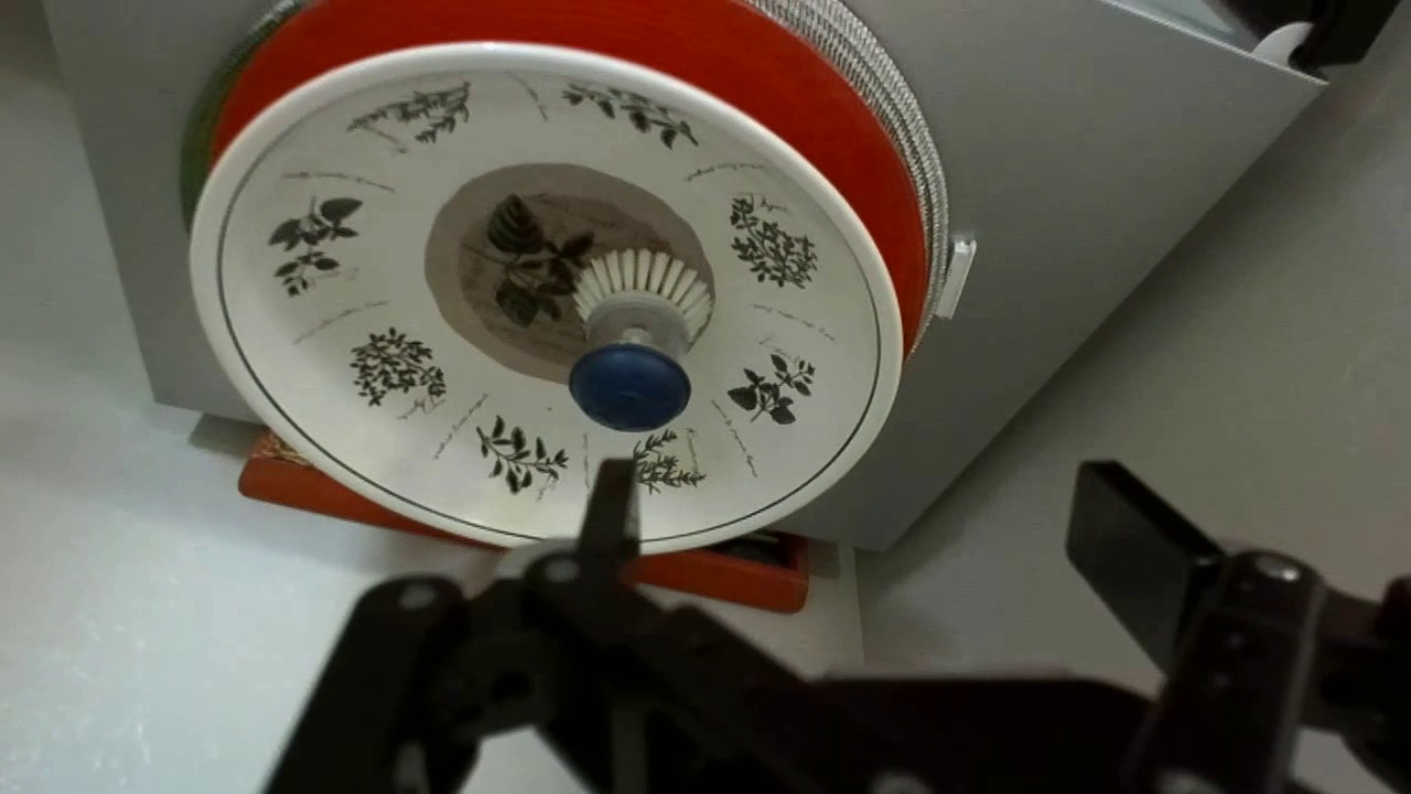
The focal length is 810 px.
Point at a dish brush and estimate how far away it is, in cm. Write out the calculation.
Pixel: (629, 386)
Edges: (617, 429), (653, 252)
Size in pixels = sqrt((653 - 617)^2 + (429 - 252)^2) = 181 px
Actual size: about 9.0 cm
Distance from the camera = focal length * actual size / size in pixels = 810 * 9.0 / 181 = 40.3 cm
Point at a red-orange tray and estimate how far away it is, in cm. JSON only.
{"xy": [726, 579], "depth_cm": 61.8}
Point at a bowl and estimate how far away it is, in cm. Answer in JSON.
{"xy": [265, 363], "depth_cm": 40.6}
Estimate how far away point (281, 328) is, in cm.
40.8
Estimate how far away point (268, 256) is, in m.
0.377
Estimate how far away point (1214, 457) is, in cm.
43.6
